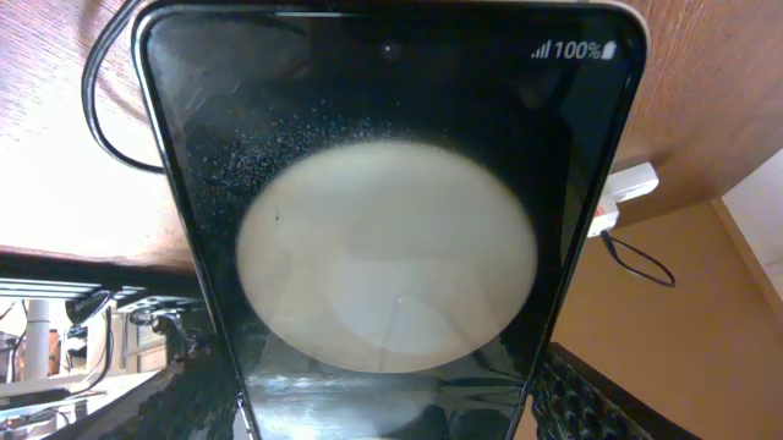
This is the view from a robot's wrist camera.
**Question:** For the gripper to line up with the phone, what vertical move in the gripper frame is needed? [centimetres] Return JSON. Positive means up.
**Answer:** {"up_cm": 3.5}

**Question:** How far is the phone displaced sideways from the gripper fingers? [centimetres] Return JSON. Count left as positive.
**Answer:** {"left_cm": -0.1}

